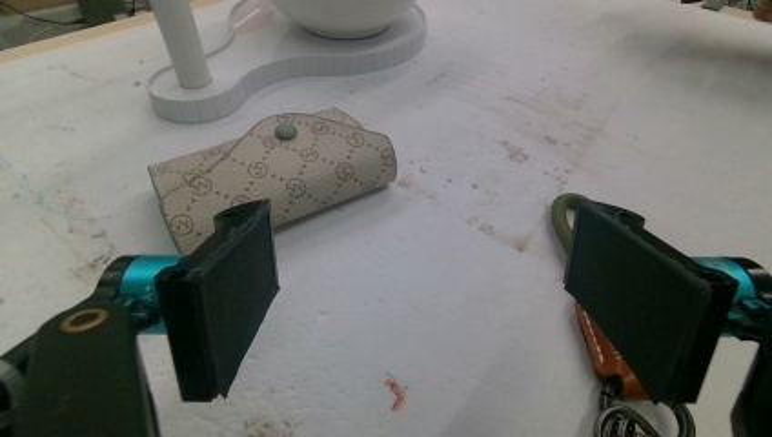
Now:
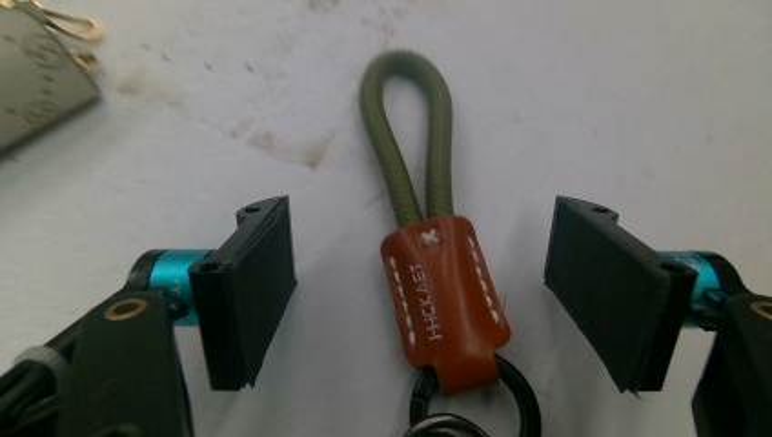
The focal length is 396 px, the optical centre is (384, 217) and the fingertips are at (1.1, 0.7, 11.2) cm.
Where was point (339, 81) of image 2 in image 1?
[532, 204]
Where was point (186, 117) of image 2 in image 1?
[439, 206]
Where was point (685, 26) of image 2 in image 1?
out of view
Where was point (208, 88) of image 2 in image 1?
[450, 192]
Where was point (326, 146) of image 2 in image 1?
[528, 240]
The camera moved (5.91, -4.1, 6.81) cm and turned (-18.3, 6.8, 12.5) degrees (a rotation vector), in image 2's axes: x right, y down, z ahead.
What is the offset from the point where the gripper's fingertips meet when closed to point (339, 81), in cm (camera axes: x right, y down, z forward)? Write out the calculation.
In image 1: (532, 204)
Lens distortion: small
Corrected for the turn = (532, 204) rotated by (18.3, -6.8, -12.5) degrees = (469, 46)
Parallax in x = 469 - 339 = 130 px
Pixels from centre = 469 - 384 = 85 px
Depth = (focal length × move right - pixels from centre × move ahead) / parallax = (396 × 5.91 - 85 × 6.81) / 130 = (2340.36 - 578.85) / 130 = 1761.51 / 130 = 13.6 cm
Right of the camera = (x - centre x) × depth / focal length = (339 - 384) × 13.6 / 396 = -1.5 cm
Down from the camera = (y - centre y) × depth / focal length = (81 - 217) × 13.6 / 396 = -4.7 cm
Offset = (right, down, depth) - fingertips = (-1.5, -4.7, 13.6) - (1.1, 0.7, 11.2) = (-2.6, -5.4, 2.4) cm
Between the fingers? no
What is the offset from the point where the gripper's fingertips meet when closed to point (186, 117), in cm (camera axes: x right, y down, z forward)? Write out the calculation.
In image 1: (439, 206)
Lens distortion: small
Corrected for the turn = (439, 206) rotated by (18.3, -6.8, -12.5) degrees = (375, 68)
Parallax in x = 375 - 186 = 189 px
Pixels from centre = 375 - 384 = -9 px
Depth = (focal length × move right - pixels from centre × move ahead) / parallax = (396 × 5.91 - (-9) × 6.81) / 189 = (2340.36 - (-61.29)) / 189 = 2401.65 / 189 = 12.7 cm
Right of the camera = (x - centre x) × depth / focal length = (186 - 384) × 12.7 / 396 = -6.3 cm
Down from the camera = (y - centre y) × depth / focal length = (117 - 217) × 12.7 / 396 = -3.2 cm
Offset = (right, down, depth) - fingertips = (-6.3, -3.2, 12.7) - (1.1, 0.7, 11.2) = (-7.4, -3.9, 1.5) cm
Between the fingers? no
